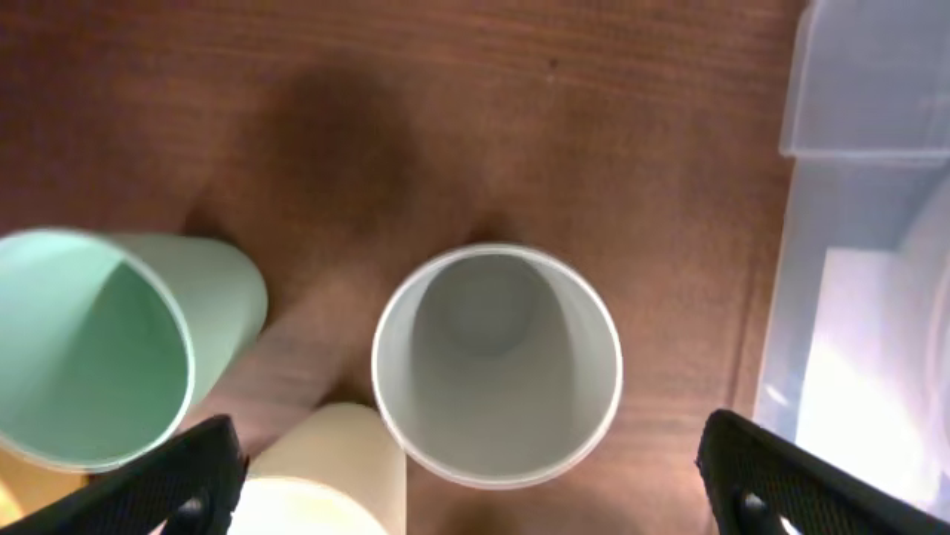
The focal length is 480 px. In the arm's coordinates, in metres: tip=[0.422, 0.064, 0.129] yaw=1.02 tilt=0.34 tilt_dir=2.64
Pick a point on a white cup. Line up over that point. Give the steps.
White cup: pixel (499, 361)
Spot straight below the gripper: (478, 305)
Gap right in the image ~ 0.011 m
Gap up in the image ~ -0.027 m
Image right, in the arm's axes = (cos(yaw), sin(yaw)) = (cos(1.02), sin(1.02)) = (0.523, 0.852)
Image up, in the arm's axes = (-sin(yaw), cos(yaw)) = (-0.852, 0.523)
Move = gap right * image right + gap up * image up = 0.011 * (0.523, 0.852) + (-0.027) * (-0.852, 0.523) = (0.029, -0.005) m
New position = tip + move = (0.422, 0.064) + (0.029, -0.005) = (0.451, 0.059) m
Distance to move = sqrt(0.029**2 + (-0.005)**2) = 0.029 m
Lined up before moving (within 0.02 m)? 0.029 >= 0.02, so no
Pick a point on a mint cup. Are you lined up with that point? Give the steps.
Mint cup: pixel (137, 306)
Spot straight below the gripper: (478, 305)
Gap right in the image ~ -0.154 m
Gap up in the image ~ 0.000 m
Image right, in the arm's axes = (cos(yaw), sin(yaw)) = (cos(1.02), sin(1.02)) = (0.523, 0.852)
Image up, in the arm's axes = (-sin(yaw), cos(yaw)) = (-0.852, 0.523)
Move = gap right * image right + gap up * image up = -0.154 * (0.523, 0.852) + 0.000 * (-0.852, 0.523) = (-0.081, -0.131) m
New position = tip + move = (0.422, 0.064) + (-0.081, -0.131) = (0.341, -0.067) m
Distance to move = sqrt((-0.081)**2 + (-0.131)**2) = 0.154 m
Lined up (within 0.02 m)? 0.154 >= 0.02, so no
